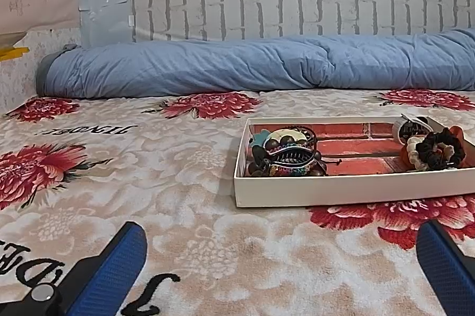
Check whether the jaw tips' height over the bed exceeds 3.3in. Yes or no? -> yes
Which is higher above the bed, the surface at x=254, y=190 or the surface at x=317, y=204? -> the surface at x=254, y=190
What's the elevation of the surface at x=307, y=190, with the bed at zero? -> 0.8in
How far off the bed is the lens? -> 7.3in
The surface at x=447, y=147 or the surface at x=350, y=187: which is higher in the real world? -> the surface at x=447, y=147
